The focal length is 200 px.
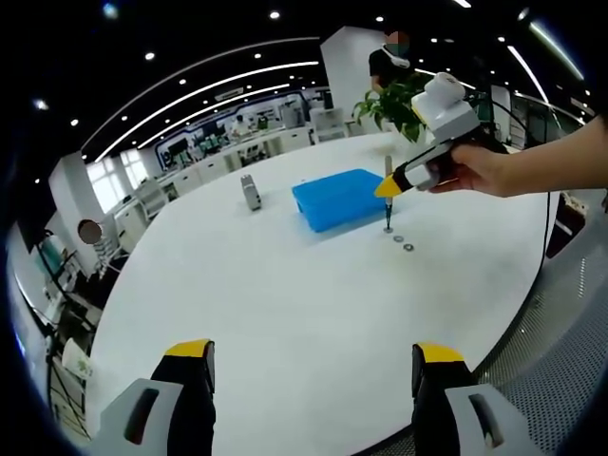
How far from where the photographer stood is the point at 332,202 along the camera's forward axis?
32.0 cm

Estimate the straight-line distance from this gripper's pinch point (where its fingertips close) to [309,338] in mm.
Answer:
91

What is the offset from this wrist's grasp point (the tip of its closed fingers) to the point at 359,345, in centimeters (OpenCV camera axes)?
(4.1, 4.0, 6.4)

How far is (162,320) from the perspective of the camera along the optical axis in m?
0.245

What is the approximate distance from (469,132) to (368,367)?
10.69 inches

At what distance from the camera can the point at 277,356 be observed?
18.5 centimetres

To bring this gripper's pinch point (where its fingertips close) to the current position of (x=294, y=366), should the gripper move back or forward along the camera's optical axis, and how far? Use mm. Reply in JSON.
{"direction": "forward", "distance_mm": 59}

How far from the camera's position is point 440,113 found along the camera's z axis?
15.0 cm

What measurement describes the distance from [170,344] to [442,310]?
358mm

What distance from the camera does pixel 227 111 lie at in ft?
13.496

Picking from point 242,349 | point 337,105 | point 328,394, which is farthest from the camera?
point 337,105

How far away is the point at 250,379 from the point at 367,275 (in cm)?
18.7

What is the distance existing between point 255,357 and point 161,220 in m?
0.807

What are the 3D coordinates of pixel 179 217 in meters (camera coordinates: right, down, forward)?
(-0.511, -0.112, 0.623)

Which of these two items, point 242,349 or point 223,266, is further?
point 223,266

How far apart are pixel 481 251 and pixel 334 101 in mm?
3898

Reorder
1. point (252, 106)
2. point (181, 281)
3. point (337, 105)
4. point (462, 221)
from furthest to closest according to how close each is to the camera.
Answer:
point (252, 106) → point (337, 105) → point (181, 281) → point (462, 221)

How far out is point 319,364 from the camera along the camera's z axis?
0.172 meters

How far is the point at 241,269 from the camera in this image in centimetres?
31.0

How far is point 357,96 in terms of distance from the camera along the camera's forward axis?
2.520m

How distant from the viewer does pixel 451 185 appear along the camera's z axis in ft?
0.732

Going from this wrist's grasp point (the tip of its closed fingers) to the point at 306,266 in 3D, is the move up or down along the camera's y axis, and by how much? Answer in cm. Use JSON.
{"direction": "up", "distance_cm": 3.0}

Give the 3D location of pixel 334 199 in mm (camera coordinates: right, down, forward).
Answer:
(32, -76, 318)

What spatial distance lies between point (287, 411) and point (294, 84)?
19.794 ft

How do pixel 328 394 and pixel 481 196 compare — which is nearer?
pixel 328 394

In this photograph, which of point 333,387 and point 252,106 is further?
point 252,106

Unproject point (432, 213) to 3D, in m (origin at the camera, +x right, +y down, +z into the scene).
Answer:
(0.220, -0.063, 0.325)
